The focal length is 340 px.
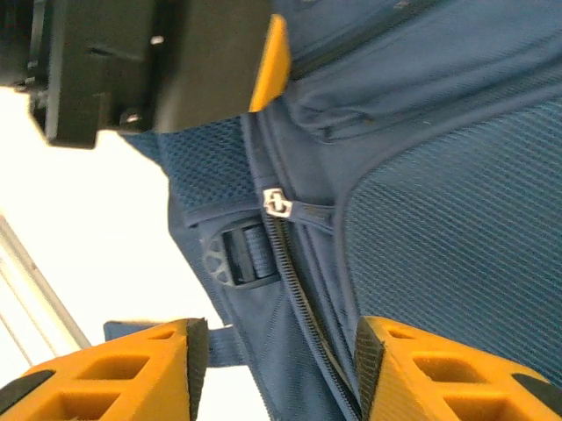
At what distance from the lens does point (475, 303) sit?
12.1 cm

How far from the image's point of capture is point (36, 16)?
0.075 metres

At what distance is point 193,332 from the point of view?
0.082m

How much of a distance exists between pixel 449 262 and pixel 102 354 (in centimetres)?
11.2

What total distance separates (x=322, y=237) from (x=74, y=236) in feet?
0.737

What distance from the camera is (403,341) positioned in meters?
0.075

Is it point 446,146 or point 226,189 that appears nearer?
point 446,146

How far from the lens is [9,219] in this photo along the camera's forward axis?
0.993 ft

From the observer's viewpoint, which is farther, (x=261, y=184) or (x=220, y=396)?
(x=220, y=396)

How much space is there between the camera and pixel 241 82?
10.6 cm

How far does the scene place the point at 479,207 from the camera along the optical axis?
119 mm

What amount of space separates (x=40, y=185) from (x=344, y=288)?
0.915 ft

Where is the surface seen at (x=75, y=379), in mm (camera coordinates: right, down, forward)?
(-37, 31, 61)

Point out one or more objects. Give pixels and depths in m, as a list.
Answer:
- strap buckle (235, 258): 0.169 m
- metal slider (278, 204): 0.152 m

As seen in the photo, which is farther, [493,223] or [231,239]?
[231,239]

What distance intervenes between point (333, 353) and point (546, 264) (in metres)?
0.092

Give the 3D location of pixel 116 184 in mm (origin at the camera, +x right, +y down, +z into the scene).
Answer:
(-125, -19, 257)

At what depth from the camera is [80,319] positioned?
0.273m
